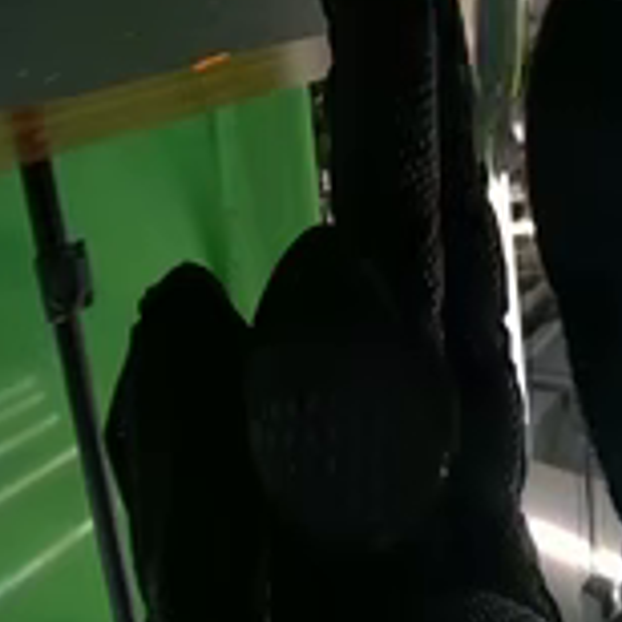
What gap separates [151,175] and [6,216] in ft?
1.098

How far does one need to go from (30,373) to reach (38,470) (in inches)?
5.08

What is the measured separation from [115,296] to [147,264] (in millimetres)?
96

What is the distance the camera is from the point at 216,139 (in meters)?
1.394

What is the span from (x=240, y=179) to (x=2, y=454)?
735 mm

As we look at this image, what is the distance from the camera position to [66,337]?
362 mm

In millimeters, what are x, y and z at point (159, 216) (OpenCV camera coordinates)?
(-413, -147, 1282)

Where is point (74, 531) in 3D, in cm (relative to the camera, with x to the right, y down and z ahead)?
(-57.4, 30.2, 114.2)

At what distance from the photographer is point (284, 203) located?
1.546m

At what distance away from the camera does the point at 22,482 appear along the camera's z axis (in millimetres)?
1078

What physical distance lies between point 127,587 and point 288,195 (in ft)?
3.996

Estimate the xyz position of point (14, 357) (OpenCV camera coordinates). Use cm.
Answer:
(-67.7, 6.0, 108.1)

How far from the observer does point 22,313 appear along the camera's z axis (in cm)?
109.6

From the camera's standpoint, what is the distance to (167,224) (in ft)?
4.249

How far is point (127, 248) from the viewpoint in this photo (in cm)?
123.0

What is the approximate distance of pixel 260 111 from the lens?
149.6 centimetres

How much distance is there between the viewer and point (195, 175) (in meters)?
1.349
